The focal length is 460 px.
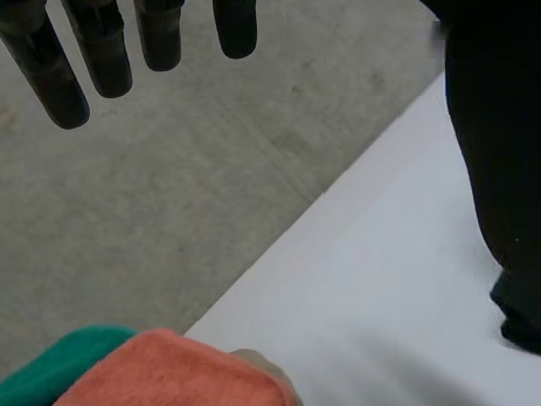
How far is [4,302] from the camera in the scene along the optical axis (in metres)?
0.647

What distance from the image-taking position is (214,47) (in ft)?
2.306

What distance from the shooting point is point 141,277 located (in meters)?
0.699

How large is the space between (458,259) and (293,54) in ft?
1.556

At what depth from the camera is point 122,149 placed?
0.677 metres

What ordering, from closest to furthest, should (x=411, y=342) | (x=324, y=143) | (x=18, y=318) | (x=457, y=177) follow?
(x=411, y=342), (x=457, y=177), (x=18, y=318), (x=324, y=143)

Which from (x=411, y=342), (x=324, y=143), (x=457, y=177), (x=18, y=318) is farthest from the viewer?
(x=324, y=143)

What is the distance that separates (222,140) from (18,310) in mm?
399

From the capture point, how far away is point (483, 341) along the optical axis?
0.293 metres

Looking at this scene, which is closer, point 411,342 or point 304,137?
point 411,342

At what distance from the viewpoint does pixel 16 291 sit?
0.651 meters

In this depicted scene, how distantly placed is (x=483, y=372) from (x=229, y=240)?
1.635 feet

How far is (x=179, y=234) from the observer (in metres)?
0.710

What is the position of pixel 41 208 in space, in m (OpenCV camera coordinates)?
(-0.334, 0.008, 0.652)

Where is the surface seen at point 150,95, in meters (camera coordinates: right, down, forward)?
(-0.179, -0.159, 0.683)

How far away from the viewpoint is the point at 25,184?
0.644 meters

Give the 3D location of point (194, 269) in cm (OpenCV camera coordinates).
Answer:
(-12.1, 10.6, 72.0)

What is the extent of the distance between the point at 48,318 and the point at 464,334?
1.945 feet

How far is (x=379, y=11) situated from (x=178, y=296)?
564mm

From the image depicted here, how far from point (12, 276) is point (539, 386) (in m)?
0.660

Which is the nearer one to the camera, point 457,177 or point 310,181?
point 457,177

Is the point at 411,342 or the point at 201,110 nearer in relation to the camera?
the point at 411,342

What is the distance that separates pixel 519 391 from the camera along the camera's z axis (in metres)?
0.250
